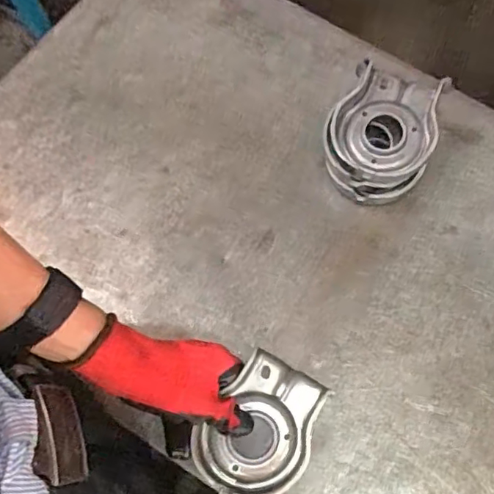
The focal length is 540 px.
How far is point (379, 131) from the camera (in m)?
0.543
